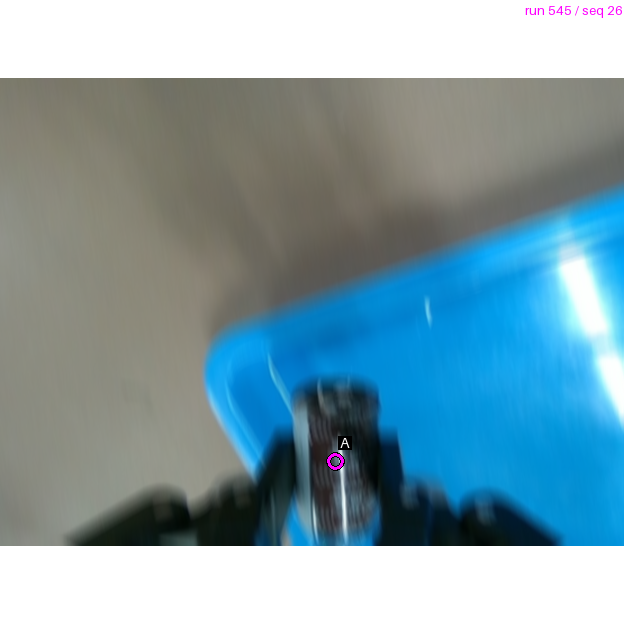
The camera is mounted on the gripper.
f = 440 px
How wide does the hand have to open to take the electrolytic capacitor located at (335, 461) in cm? around 2.7 centimeters
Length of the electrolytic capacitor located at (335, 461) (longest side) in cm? around 5.1 centimeters
